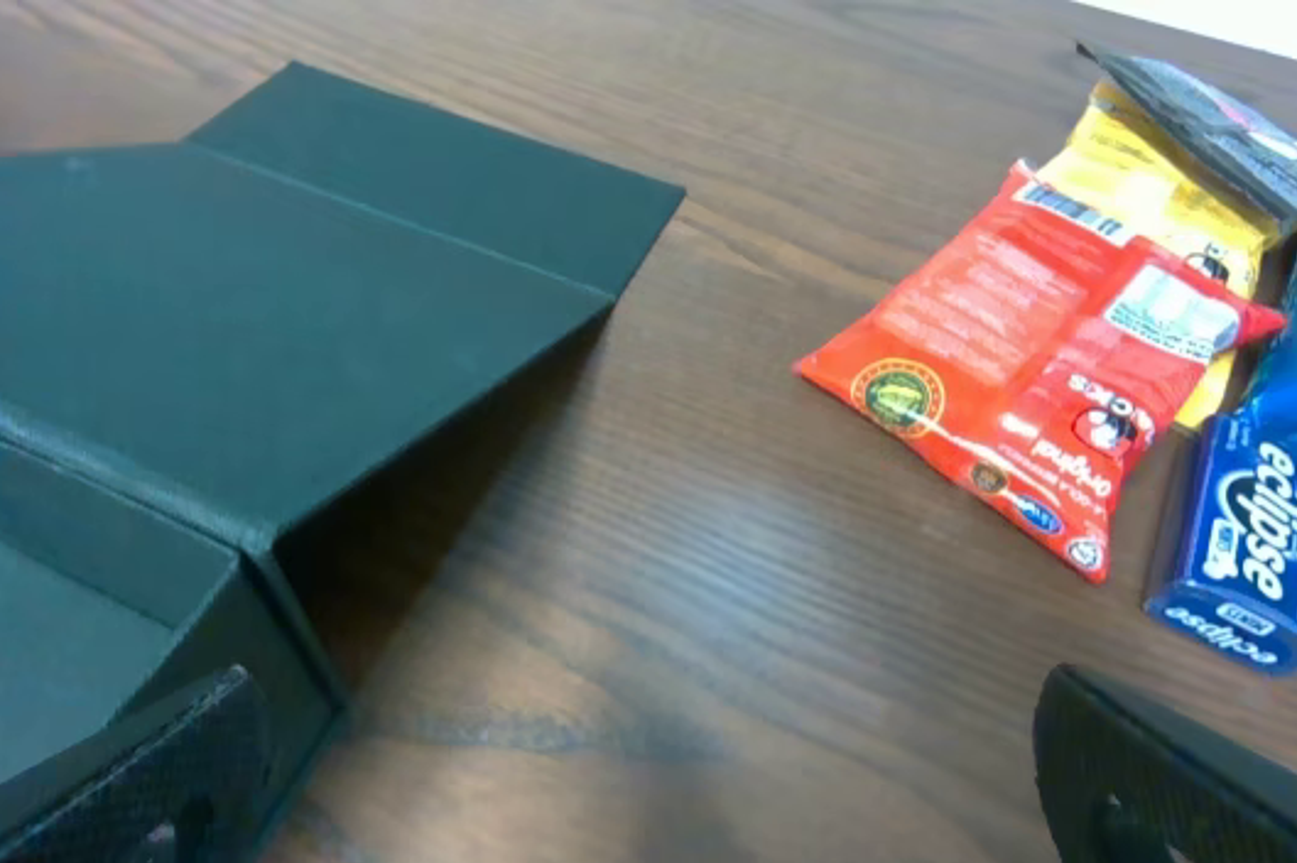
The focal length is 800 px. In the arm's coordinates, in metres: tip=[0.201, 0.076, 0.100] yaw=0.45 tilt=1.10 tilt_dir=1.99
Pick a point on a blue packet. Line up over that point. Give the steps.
Blue packet: at (1241, 596)
Going straight down, the gripper lands: below the picture
Gap right in the picture ≈ 0.171 m
Gap up in the picture ≈ 0.071 m
Picture right, in the arm's axes = (cos(yaw), sin(yaw)) = (cos(0.45), sin(0.45)) = (0.900, 0.435)
Picture up, in the arm's axes = (-sin(yaw), cos(yaw)) = (-0.435, 0.900)
Move = gap right × picture right + gap up × picture up = 0.171 × (0.900, 0.435) + 0.071 × (-0.435, 0.900) = (0.123, 0.138) m
Target = tip + move = (0.201, 0.076) + (0.123, 0.138) = (0.324, 0.214) m
Length of the move = √(0.123² + 0.138²) = 0.185 m
Lined up already (within 0.02 m)? 0.185 ≥ 0.02, so no
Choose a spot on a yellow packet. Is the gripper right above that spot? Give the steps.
Yellow packet: at (1121, 167)
Going straight down, the gripper lands: below the picture
Gap right in the picture ≈ 0.200 m
Gap up in the picture ≈ 0.257 m
Picture right, in the arm's axes = (cos(yaw), sin(yaw)) = (cos(0.45), sin(0.45)) = (0.900, 0.435)
Picture up, in the arm's axes = (-sin(yaw), cos(yaw)) = (-0.435, 0.900)
Move = gap right × picture right + gap up × picture up = 0.200 × (0.900, 0.435) + 0.257 × (-0.435, 0.900) = (0.068, 0.318) m
Target = tip + move = (0.201, 0.076) + (0.068, 0.318) = (0.269, 0.394) m
Length of the move = √(0.068² + 0.318²) = 0.325 m
Lined up (within 0.02 m)? 0.325 ≥ 0.02, so no
